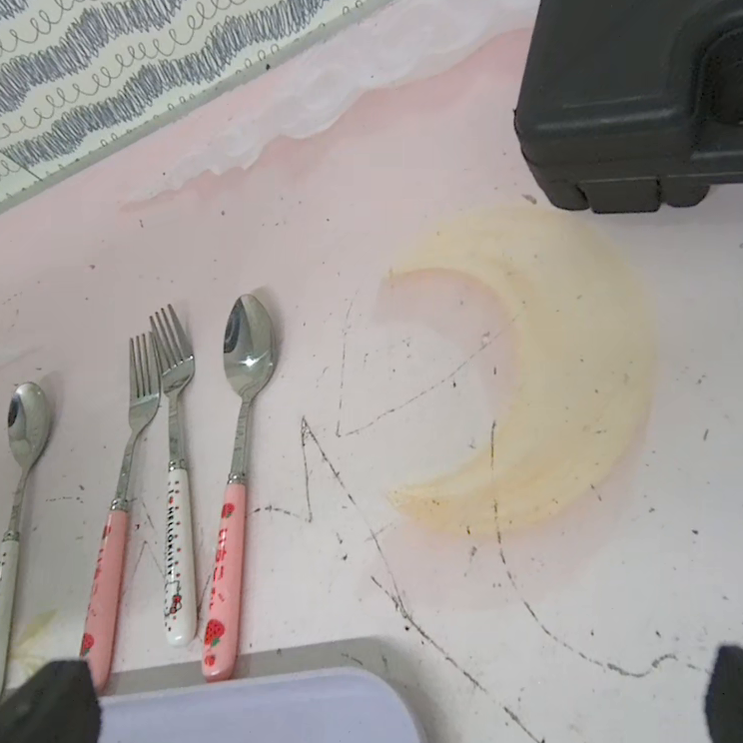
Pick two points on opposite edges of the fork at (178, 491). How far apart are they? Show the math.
True size ≈ 19.1 cm
Endpoints: (170, 305), (186, 645)
Apparent size = √((186 - 170)² + (645 - 305)²) = 340 px
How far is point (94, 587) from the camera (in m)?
0.352
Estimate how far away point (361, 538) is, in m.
0.300
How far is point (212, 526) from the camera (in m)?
0.342
